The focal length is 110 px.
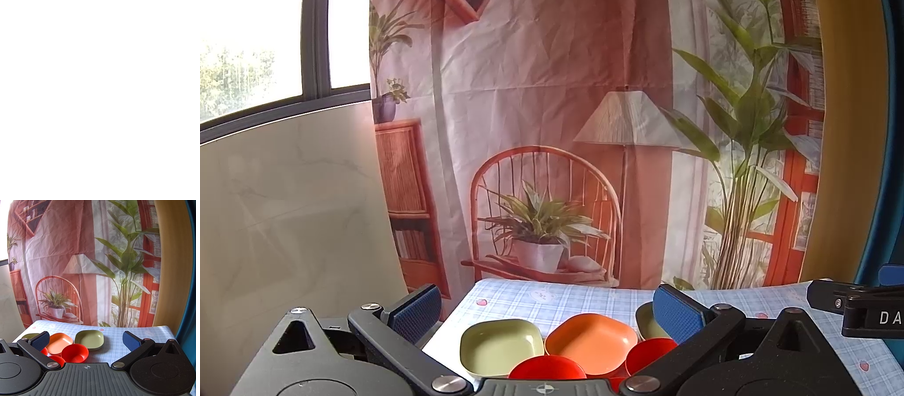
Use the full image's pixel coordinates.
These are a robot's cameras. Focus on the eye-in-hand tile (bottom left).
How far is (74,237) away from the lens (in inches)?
24.29

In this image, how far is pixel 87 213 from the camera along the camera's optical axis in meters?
0.546

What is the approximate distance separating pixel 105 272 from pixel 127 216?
37.5 centimetres

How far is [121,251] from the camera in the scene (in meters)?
0.597

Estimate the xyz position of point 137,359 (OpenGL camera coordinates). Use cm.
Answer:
(2.7, -4.0, -6.4)

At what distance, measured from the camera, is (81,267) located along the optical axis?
0.678 m

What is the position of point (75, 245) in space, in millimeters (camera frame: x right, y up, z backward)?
(-131, 328, -634)

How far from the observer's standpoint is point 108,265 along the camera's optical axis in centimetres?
64.2

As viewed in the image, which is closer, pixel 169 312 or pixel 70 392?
pixel 70 392

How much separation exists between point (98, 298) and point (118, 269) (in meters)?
0.226

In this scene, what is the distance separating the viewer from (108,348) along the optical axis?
1.684 ft

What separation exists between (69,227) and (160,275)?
2.042ft

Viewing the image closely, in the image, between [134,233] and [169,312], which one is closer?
[134,233]

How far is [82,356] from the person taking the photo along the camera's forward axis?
0.454m

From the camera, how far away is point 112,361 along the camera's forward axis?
16.98 inches

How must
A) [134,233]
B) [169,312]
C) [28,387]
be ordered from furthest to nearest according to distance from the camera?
[169,312], [134,233], [28,387]

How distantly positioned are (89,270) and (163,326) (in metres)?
0.605
